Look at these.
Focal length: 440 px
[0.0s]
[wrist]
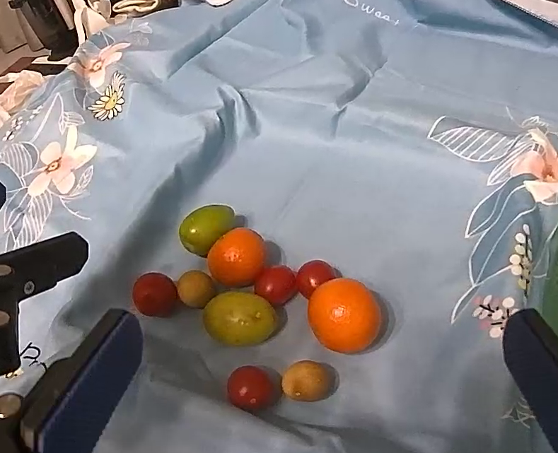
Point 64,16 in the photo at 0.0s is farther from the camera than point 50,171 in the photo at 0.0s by 843 mm.
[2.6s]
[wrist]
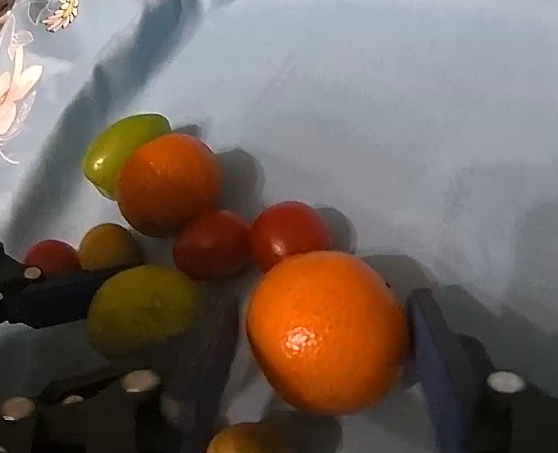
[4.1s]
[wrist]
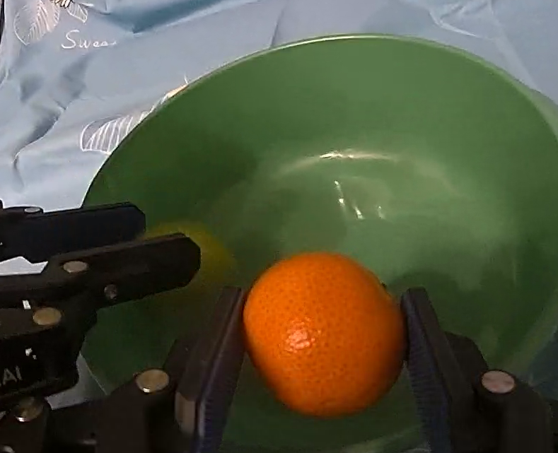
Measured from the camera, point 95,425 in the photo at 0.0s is 83 mm away.
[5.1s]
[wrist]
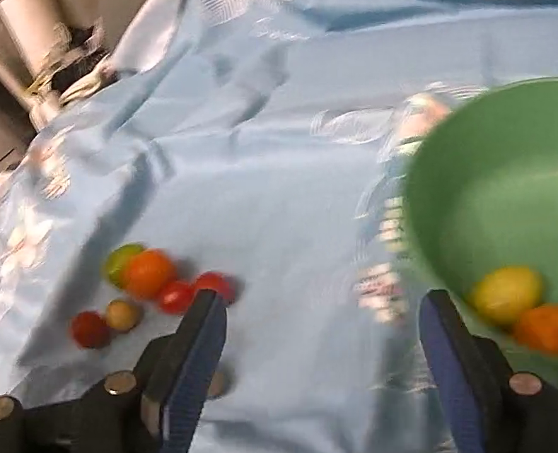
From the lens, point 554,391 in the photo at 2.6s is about 99 mm away.
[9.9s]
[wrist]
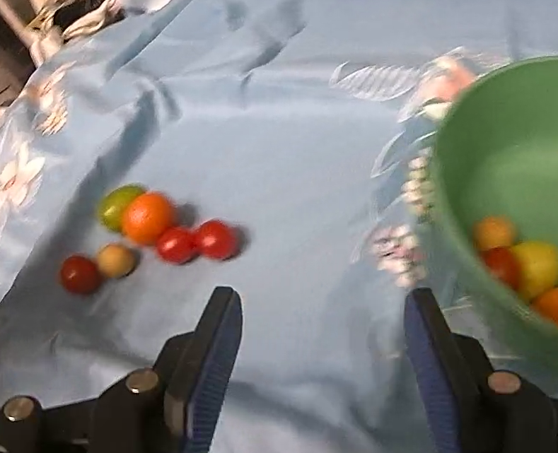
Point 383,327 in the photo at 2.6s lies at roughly 100 mm from the camera.
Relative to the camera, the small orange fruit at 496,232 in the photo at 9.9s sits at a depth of 208 mm.
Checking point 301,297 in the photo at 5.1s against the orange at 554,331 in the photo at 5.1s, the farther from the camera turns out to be point 301,297 in the photo at 5.1s.
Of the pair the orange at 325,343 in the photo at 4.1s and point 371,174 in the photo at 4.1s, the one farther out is point 371,174 in the photo at 4.1s.
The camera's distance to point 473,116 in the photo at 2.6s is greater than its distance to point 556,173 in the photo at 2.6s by 24 mm.
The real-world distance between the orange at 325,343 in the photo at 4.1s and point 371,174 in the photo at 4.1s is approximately 161 mm.
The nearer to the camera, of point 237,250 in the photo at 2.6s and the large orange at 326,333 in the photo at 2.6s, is the large orange at 326,333 in the photo at 2.6s.
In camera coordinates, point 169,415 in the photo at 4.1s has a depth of 77 mm.
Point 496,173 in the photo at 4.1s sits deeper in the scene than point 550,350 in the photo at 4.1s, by 33 mm.
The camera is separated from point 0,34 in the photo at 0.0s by 1654 mm.
